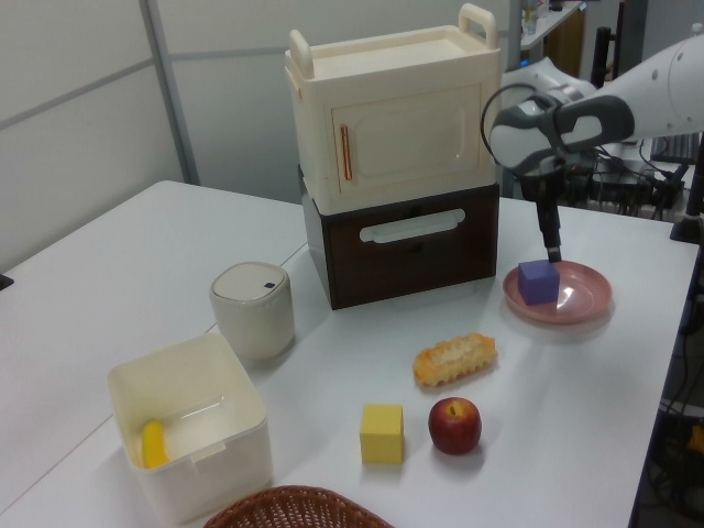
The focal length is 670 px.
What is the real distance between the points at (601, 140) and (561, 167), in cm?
29.0
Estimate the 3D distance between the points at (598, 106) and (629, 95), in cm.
3.7
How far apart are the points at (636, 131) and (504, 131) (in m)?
0.201
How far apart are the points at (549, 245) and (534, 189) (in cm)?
9.9
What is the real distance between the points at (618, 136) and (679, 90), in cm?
9.6
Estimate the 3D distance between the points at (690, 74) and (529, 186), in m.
0.421
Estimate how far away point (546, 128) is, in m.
0.906
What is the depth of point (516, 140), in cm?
95.7
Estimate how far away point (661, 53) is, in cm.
79.2
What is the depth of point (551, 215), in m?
1.120
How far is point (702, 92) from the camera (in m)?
0.721
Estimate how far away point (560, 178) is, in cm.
113.0
